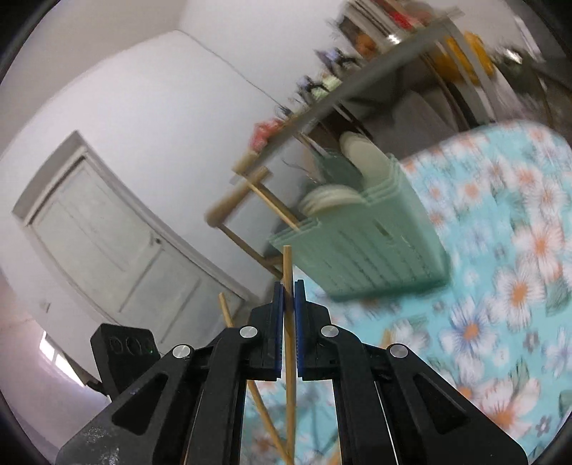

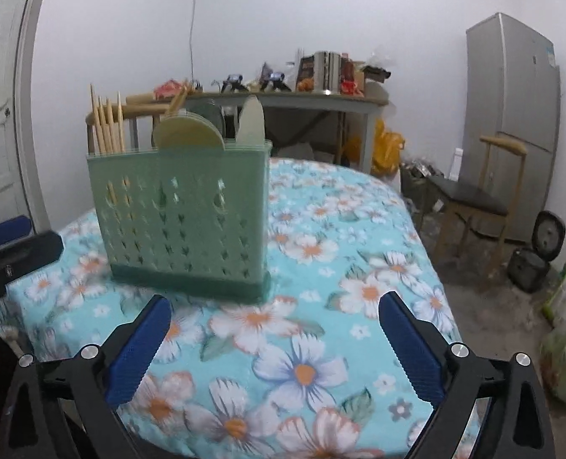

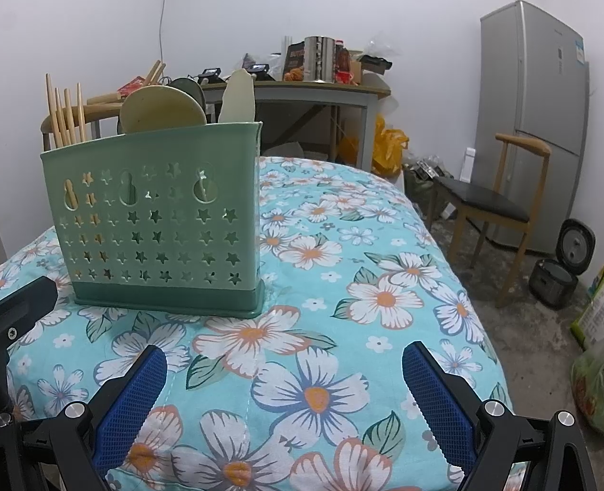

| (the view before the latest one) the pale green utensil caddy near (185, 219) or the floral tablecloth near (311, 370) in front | floral tablecloth |
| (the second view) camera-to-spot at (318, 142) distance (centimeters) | 174 |
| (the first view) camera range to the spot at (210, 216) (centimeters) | 69 |
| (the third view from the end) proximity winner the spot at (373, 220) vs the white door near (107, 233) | spot at (373, 220) |
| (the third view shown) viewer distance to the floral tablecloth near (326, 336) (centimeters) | 20 |
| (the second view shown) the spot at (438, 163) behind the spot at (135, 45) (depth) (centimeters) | 49 |
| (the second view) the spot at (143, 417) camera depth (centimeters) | 13 |
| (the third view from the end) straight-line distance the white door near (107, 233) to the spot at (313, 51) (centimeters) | 219 |
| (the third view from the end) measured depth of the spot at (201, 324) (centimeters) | 154 |
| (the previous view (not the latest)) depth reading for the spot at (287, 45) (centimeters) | 175 |
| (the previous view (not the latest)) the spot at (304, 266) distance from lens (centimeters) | 28 |
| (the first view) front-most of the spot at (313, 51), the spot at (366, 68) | spot at (366, 68) |
